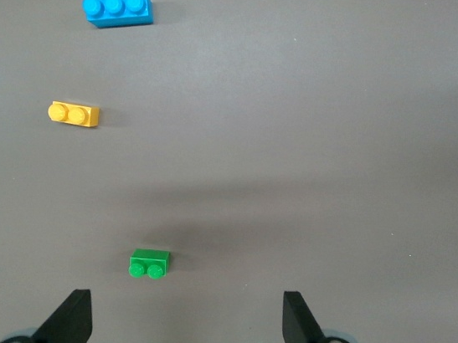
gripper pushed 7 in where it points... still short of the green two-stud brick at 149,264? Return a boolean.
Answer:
True
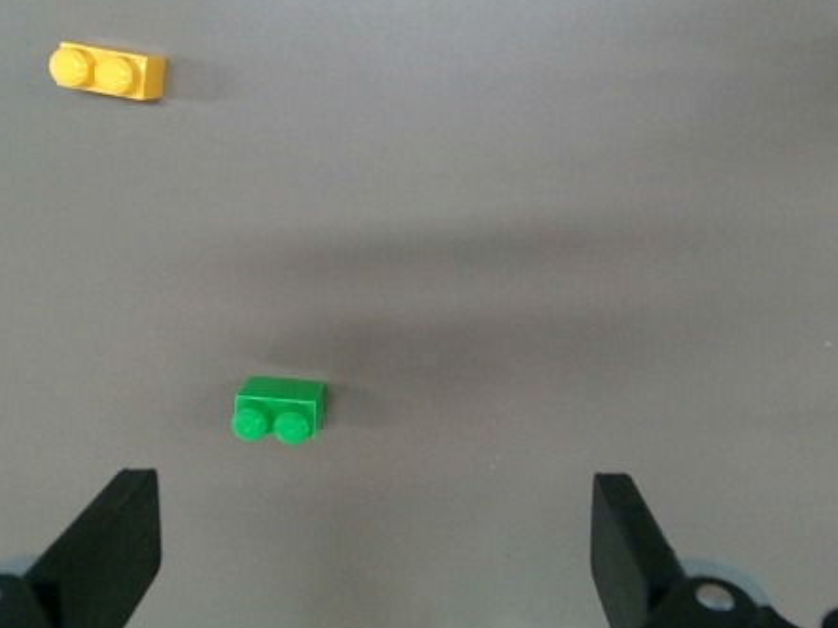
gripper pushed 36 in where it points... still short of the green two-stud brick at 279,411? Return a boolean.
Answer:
False
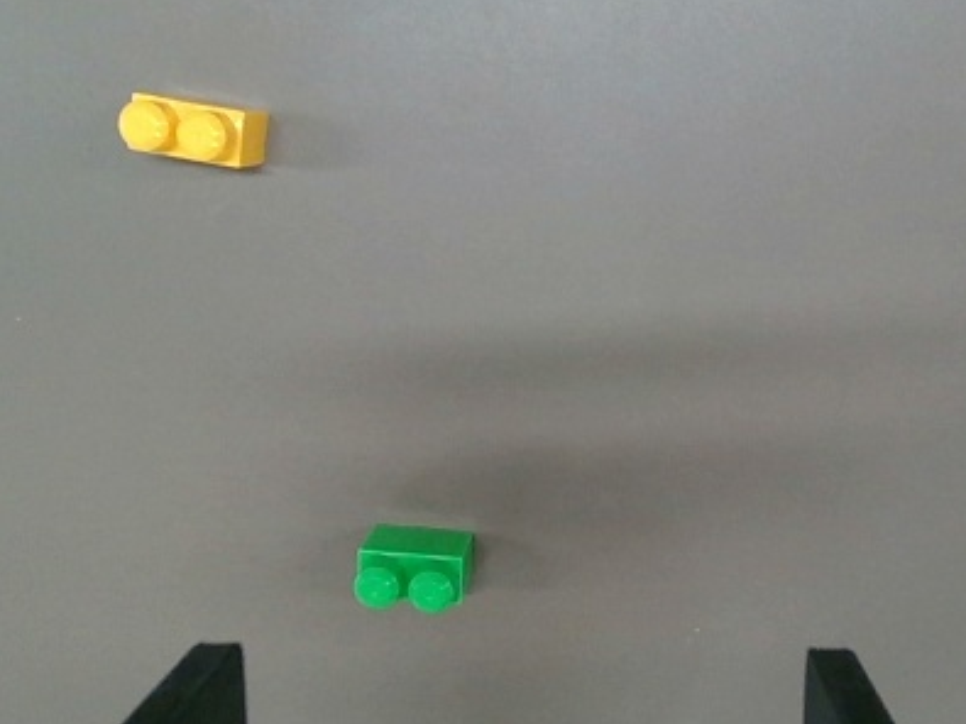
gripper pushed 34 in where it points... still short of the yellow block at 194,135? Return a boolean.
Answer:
False
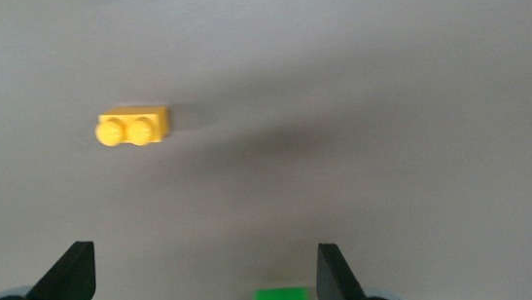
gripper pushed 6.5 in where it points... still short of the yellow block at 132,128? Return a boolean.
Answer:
True
